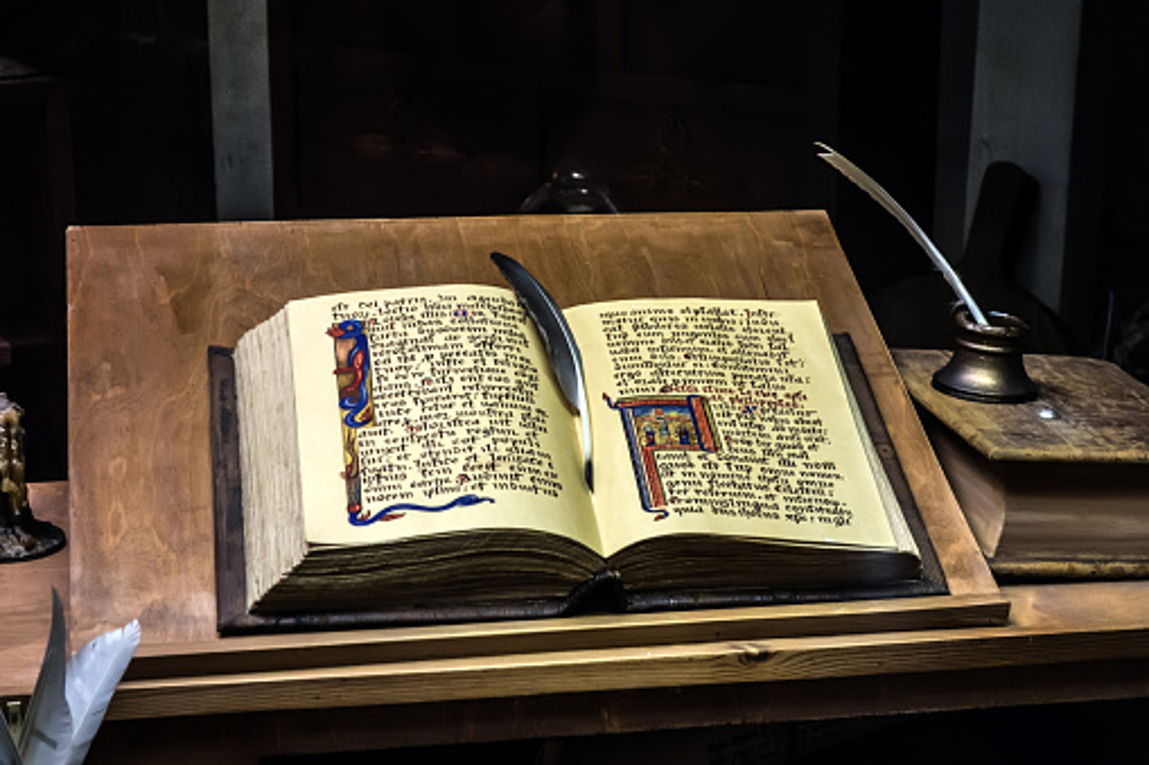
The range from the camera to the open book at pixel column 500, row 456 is 1.6 m.
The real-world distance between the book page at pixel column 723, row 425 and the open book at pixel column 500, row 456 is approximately 0.2 m.
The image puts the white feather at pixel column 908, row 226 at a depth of 1.9 m.
